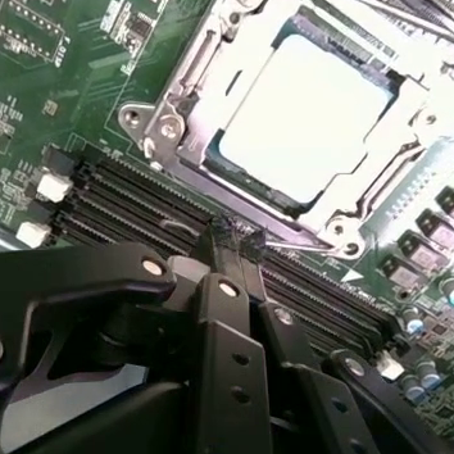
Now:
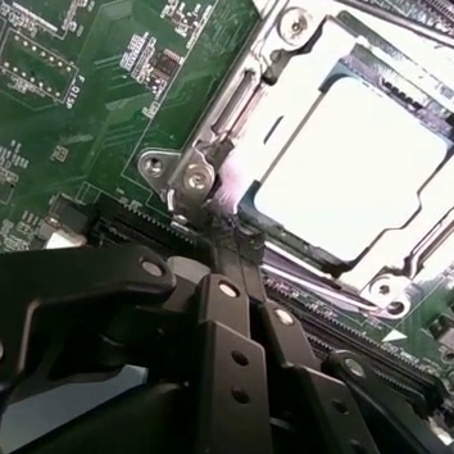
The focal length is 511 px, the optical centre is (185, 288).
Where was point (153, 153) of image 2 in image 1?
[131, 106]
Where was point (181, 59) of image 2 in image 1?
[153, 22]
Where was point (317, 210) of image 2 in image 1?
[274, 156]
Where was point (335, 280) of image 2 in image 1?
[294, 221]
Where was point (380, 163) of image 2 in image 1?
[327, 113]
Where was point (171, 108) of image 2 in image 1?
[145, 65]
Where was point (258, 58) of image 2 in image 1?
[218, 19]
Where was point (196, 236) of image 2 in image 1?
[172, 182]
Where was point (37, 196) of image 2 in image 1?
[31, 147]
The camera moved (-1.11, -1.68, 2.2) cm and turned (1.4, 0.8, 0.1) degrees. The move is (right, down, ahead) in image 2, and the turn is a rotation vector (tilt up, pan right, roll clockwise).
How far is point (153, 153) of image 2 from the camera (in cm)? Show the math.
Same point in image 1: (131, 106)
Lens distortion: small
Corrected for the turn = (131, 106) rotated by (-1.4, -0.8, -0.1) degrees = (124, 120)
Shift in y = 120 - 153 = -33 px
Pixels from centre = 120 - 288 = -168 px
Depth = (focal length * move down - pixels from centre * move ahead) / shift = (511 * (-1.68) - (-168) * 2.2) / (-33) = (-858.48 - (-369.6)) / (-33) = -488.88 / (-33) = 14.8 cm
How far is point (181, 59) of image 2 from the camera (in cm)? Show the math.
Same point in image 1: (153, 22)
Lens distortion: small
Corrected for the turn = (153, 22) rotated by (-1.4, -0.8, -0.1) degrees = (146, 37)
Shift in x = 146 - 181 = -35 px
Pixels from centre = 146 - 185 = -39 px
Depth = (focal length * move right - pixels from centre * move ahead) / shift = (511 * (-1.11) - (-39) * 2.2) / (-35) = (-567.21 - (-85.8)) / (-35) = -481.41 / (-35) = 13.8 cm
